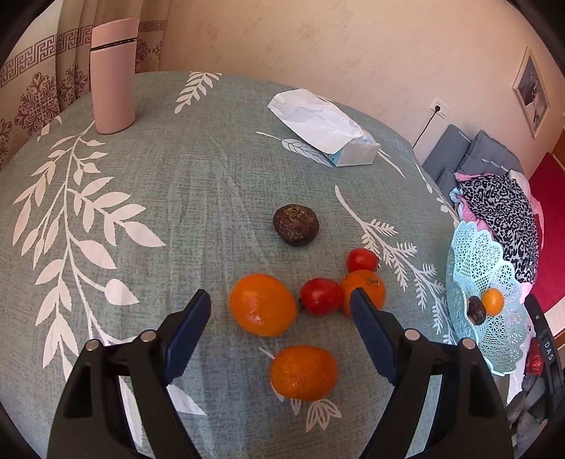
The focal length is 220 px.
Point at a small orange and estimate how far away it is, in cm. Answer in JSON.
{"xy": [363, 278], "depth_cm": 14.9}
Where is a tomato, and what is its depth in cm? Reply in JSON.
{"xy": [320, 293], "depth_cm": 14.0}
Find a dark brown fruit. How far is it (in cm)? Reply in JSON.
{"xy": [295, 222], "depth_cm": 17.5}
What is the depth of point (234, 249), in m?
0.17
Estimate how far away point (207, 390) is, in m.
0.10
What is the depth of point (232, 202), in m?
0.19
